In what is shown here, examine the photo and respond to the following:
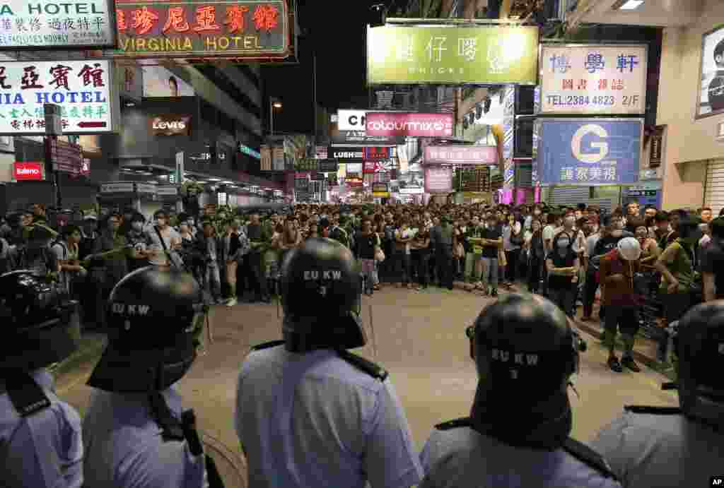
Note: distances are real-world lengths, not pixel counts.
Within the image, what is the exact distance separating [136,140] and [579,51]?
2093cm

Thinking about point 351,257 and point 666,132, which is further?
point 666,132

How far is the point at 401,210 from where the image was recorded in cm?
1731

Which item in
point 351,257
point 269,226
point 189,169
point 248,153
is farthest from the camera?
point 248,153

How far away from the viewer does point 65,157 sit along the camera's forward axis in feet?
24.4

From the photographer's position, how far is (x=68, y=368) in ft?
18.6

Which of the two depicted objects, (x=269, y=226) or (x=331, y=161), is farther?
(x=331, y=161)

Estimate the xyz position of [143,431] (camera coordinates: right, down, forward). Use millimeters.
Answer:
(-675, 582, 1321)

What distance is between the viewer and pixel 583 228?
28.0 ft

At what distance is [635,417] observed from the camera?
1.40 meters

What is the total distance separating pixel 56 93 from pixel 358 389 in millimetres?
10024

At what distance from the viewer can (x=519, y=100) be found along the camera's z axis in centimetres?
1528

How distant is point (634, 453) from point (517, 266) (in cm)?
1126

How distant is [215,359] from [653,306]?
6.88m

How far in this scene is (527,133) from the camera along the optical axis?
14883mm

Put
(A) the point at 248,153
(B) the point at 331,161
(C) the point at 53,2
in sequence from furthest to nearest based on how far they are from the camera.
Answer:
(A) the point at 248,153, (B) the point at 331,161, (C) the point at 53,2

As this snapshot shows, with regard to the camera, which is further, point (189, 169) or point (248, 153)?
point (248, 153)

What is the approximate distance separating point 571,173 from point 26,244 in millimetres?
10356

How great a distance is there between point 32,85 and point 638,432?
1088cm

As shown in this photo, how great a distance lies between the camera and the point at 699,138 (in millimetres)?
10492

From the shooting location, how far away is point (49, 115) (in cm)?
700

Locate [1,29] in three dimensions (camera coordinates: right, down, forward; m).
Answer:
(-6.20, -3.69, 7.34)

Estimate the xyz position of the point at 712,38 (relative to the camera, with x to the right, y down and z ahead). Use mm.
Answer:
(8036, -4720, 9797)
